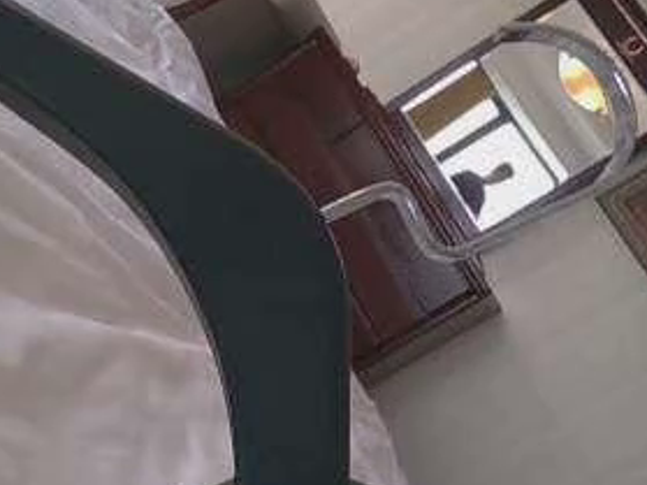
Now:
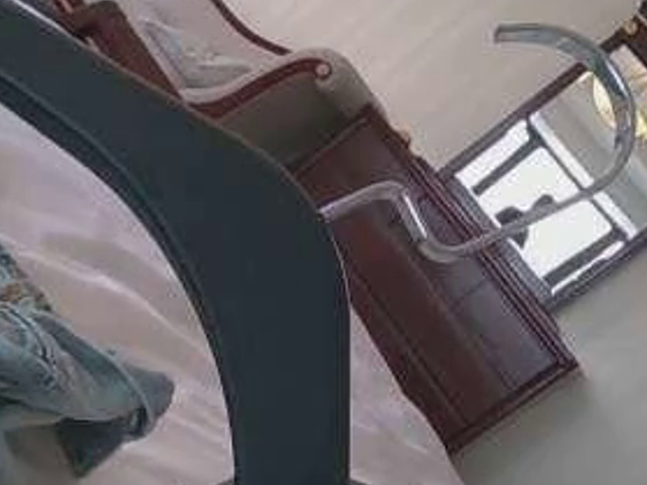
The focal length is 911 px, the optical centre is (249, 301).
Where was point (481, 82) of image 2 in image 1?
[435, 24]
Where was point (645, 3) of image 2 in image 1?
out of view
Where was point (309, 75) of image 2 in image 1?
out of view
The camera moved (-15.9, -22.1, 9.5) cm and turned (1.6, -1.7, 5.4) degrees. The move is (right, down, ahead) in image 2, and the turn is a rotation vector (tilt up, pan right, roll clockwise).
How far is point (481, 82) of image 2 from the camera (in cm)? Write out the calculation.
In image 1: (435, 24)
Lens distortion: small
Corrected for the turn = (435, 24) rotated by (-1.6, 1.7, -5.4) degrees = (436, 32)
Parallax in y = 32 - 82 = -50 px
Pixels from centre = 32 - 301 = -269 px
Depth = (focal length · move down - pixels from centre · move ahead) / parallax = (911 · (-22.1) - (-269) · 9.5) / (-50) = (-20133.1 - (-2555.5)) / (-50) = -17577.6 / (-50) = 351.6 cm
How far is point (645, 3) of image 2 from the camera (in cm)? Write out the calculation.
In image 1: out of view, so can't triangulate
Depth ≈ 330.0 cm
